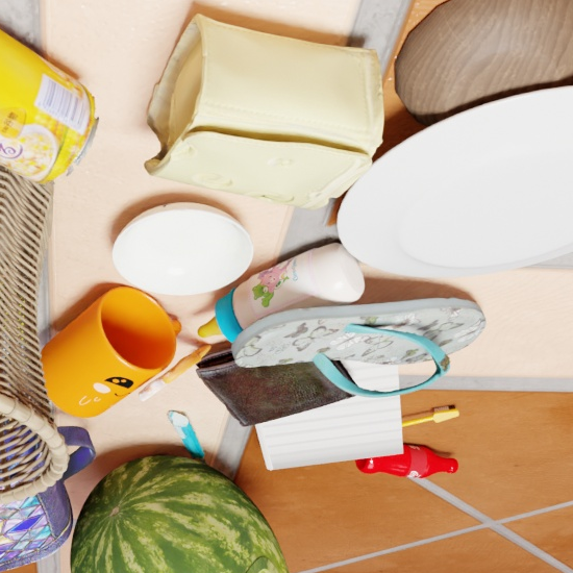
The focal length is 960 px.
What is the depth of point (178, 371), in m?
0.806
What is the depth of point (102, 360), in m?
0.771
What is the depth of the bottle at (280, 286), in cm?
76.3
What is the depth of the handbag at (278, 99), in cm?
57.2
